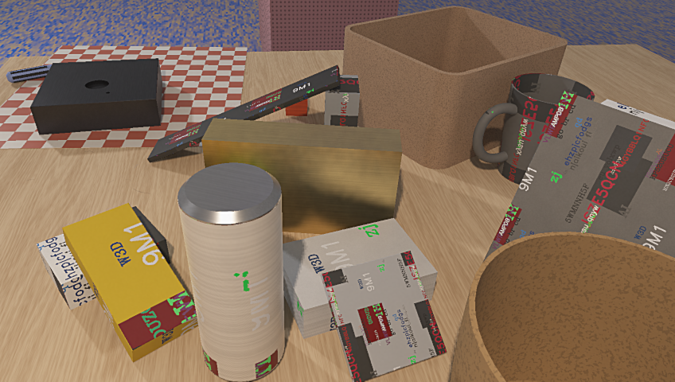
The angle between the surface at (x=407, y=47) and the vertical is 0°.
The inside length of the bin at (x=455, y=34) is 20 cm.
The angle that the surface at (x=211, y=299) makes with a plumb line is 0°.
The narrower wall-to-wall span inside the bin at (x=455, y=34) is 17 cm.
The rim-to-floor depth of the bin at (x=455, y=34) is 10 cm.
